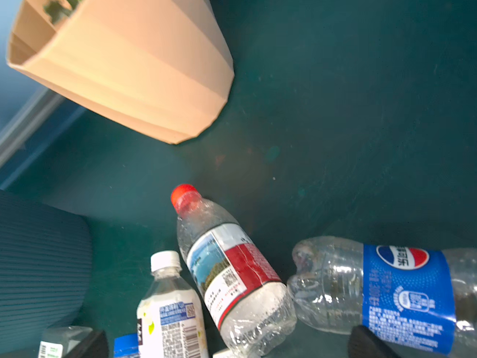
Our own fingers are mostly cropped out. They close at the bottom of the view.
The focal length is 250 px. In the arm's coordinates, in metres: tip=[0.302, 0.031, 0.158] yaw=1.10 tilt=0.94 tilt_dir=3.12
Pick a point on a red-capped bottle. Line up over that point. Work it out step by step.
Red-capped bottle: pixel (245, 295)
Going straight down, the gripper lands at: (286, 324)
Gap right in the image ≈ -0.022 m
Gap up in the image ≈ 0.018 m
Image right, in the arm's axes = (cos(yaw), sin(yaw)) = (cos(1.10), sin(1.10)) = (0.454, 0.891)
Image up, in the arm's axes = (-sin(yaw), cos(yaw)) = (-0.891, 0.454)
Move = gap right × image right + gap up × image up = -0.022 × (0.454, 0.891) + 0.018 × (-0.891, 0.454) = (-0.026, -0.011) m
Goal = tip + move = (0.302, 0.031) + (-0.026, -0.011) = (0.276, 0.020) m
Distance to move = √((-0.026)² + (-0.011)²) = 0.028 m
Lined up before moving (within 0.02 m)? 0.028 ≥ 0.02, so no
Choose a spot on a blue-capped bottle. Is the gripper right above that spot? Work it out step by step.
Blue-capped bottle: pixel (462, 303)
Going straight down, the gripper lands at: (286, 324)
Gap right in the image ≈ 0.094 m
Gap up in the image ≈ 0.012 m
Image right, in the arm's axes = (cos(yaw), sin(yaw)) = (cos(1.10), sin(1.10)) = (0.454, 0.891)
Image up, in the arm's axes = (-sin(yaw), cos(yaw)) = (-0.891, 0.454)
Move = gap right × image right + gap up × image up = 0.094 × (0.454, 0.891) + 0.012 × (-0.891, 0.454) = (0.032, 0.089) m
Goal = tip + move = (0.302, 0.031) + (0.032, 0.089) = (0.334, 0.120) m
Distance to move = √(0.032² + 0.089²) = 0.095 m
Lined up (within 0.02 m)? 0.095 ≥ 0.02, so no
